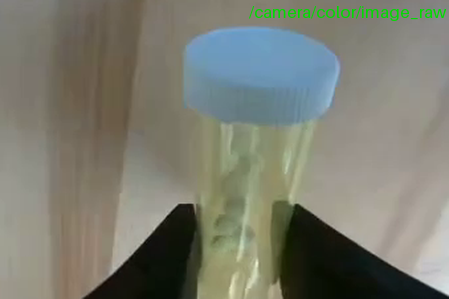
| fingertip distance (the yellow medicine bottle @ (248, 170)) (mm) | 24 |
